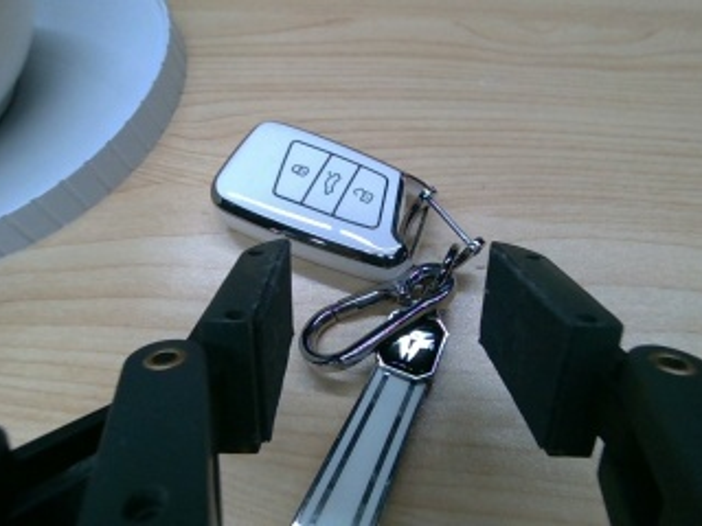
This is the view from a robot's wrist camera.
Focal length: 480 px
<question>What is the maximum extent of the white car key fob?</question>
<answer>About 5.8 centimetres</answer>
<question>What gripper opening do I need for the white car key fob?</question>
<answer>About 3.7 centimetres</answer>
